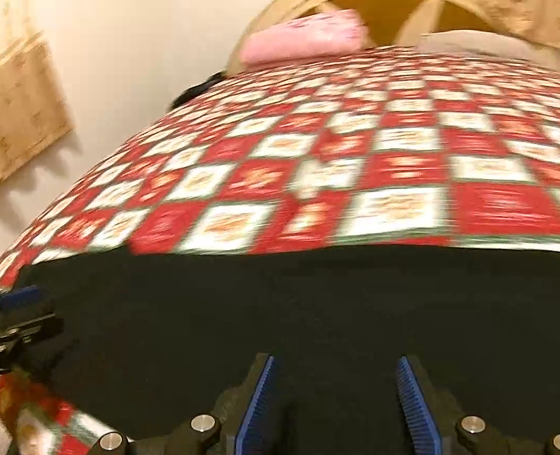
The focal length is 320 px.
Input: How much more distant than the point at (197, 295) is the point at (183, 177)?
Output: Around 24.3 cm.
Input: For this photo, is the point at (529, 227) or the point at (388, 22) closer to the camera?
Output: The point at (529, 227).
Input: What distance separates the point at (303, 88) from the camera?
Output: Around 82.5 cm.
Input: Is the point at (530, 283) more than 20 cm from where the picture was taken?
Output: No.
